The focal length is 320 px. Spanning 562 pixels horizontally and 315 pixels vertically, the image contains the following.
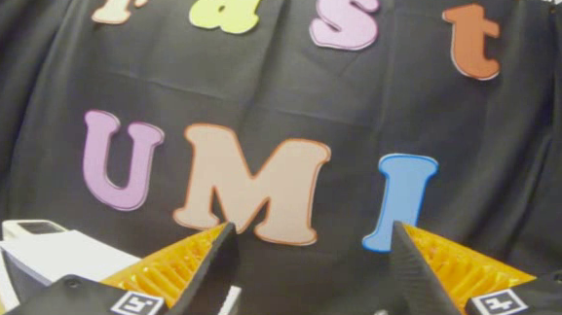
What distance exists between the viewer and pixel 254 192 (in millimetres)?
814

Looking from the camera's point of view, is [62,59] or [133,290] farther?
[62,59]

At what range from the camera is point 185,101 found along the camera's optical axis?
80.7 cm

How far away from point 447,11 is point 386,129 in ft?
1.663

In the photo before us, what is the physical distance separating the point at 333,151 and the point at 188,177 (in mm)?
392

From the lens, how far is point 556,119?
28.32 inches

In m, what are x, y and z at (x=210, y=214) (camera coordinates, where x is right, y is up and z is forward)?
(-0.187, -0.178, 0.813)

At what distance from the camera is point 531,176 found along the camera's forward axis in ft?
2.509

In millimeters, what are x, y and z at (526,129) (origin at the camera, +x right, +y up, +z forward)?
(752, 53, 747)

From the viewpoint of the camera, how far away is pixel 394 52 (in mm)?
812

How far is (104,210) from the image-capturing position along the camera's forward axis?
80.3 cm

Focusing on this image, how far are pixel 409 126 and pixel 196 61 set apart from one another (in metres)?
0.634

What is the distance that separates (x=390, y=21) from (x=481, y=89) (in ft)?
1.248

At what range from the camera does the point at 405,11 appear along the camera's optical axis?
0.811 meters

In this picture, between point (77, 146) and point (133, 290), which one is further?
point (77, 146)

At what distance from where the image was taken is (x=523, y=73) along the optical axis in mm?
761

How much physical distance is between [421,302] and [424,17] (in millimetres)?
980

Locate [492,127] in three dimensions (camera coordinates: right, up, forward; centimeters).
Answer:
(63.8, 7.1, 79.0)

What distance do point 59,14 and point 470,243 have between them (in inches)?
64.22

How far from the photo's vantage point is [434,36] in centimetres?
80.0

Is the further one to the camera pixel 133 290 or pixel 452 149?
pixel 452 149
